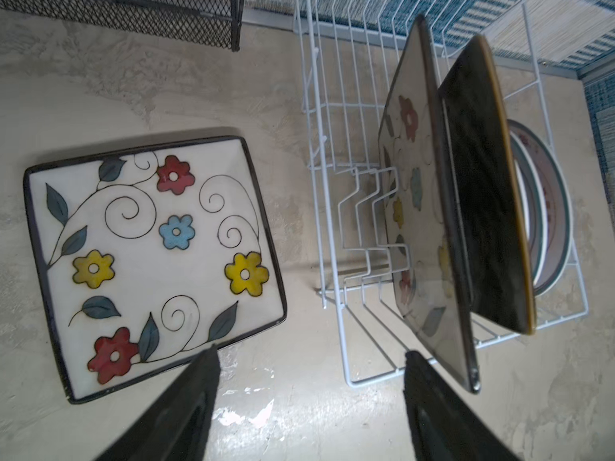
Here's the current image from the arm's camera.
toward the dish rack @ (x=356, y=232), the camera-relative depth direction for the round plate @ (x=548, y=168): farther
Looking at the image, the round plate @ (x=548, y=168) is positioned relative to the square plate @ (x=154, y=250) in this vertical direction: up.
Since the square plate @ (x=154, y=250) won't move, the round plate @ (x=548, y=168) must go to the left in the image to meet it.
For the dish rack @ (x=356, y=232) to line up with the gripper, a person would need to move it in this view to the left.
